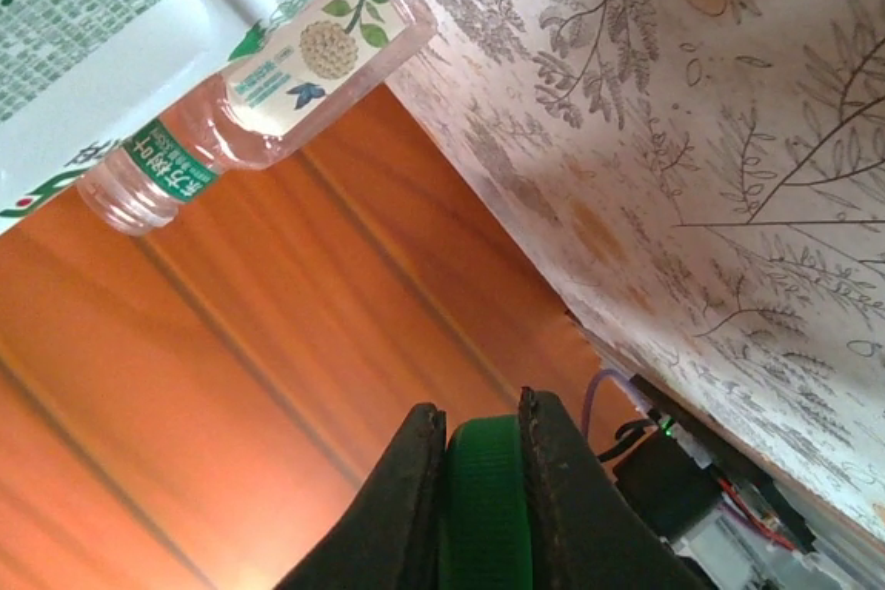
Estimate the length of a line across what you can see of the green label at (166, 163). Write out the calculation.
Real size ≈ 1.7 cm
Edge pixels: (153, 179), (181, 148)
Apparent size = √((181 − 153)² + (179 − 148)²) = 42 px
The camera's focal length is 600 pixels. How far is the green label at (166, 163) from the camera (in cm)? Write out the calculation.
Depth = focal length × real size ÷ apparent size = 600 × 1.7 ÷ 42 = 24.3 cm
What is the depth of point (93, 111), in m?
0.10
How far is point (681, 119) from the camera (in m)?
0.13
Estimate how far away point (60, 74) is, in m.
0.09
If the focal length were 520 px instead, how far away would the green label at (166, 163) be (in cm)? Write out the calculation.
Depth = focal length × real size ÷ apparent size = 520 × 1.7 ÷ 42 = 21.0 cm
